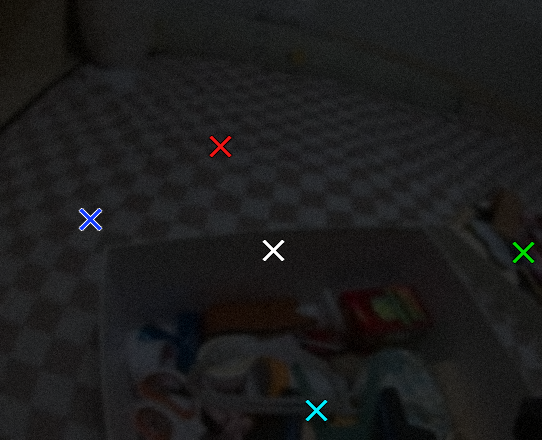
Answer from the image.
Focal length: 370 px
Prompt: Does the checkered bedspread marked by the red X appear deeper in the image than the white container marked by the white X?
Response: yes

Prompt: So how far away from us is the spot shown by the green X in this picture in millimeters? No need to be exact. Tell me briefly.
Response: I'd estimate 469 millimeters.

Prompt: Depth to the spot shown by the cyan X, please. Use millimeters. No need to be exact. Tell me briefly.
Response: Approximately 101 millimeters.

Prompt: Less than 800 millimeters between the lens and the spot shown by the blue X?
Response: yes

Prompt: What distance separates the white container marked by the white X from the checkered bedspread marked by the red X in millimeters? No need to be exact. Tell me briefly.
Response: Best guess: 328 millimeters.

